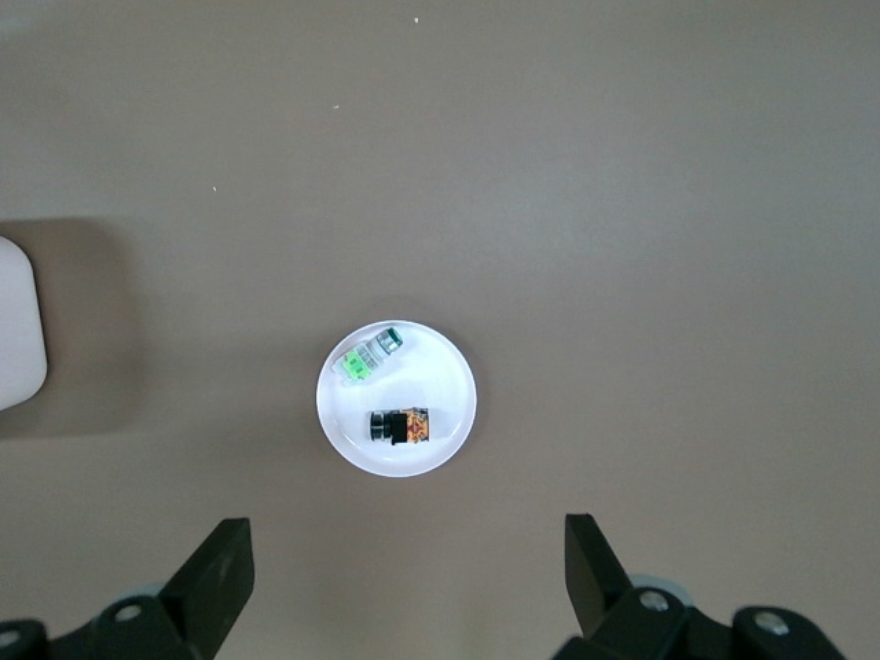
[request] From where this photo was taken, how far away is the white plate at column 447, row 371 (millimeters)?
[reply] Close to 621 millimeters.
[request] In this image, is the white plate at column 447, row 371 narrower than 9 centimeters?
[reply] No
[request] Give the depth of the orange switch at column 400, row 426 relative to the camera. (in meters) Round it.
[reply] I'd say 0.60 meters.
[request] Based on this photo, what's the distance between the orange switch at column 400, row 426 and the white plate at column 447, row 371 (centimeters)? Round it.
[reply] Roughly 8 centimeters in a straight line.
